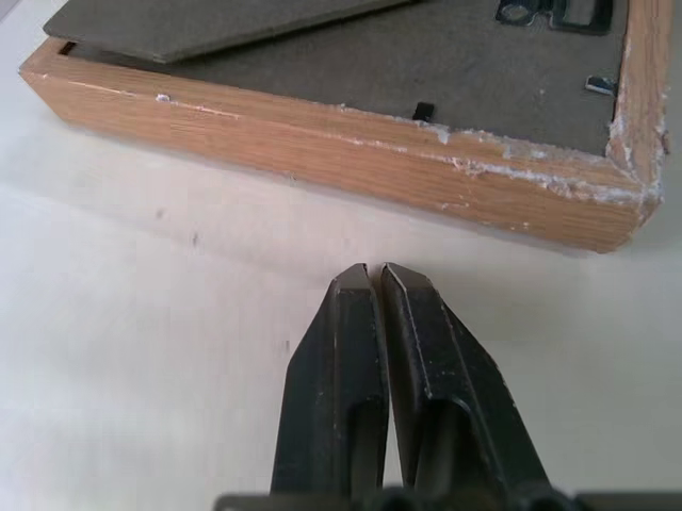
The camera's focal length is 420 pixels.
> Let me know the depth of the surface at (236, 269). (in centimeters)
~12 cm
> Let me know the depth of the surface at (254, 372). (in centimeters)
~11 cm
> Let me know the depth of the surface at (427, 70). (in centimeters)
~10 cm
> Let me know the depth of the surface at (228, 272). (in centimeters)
~12 cm
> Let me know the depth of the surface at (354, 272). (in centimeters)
~9 cm
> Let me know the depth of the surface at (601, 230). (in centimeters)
~9 cm
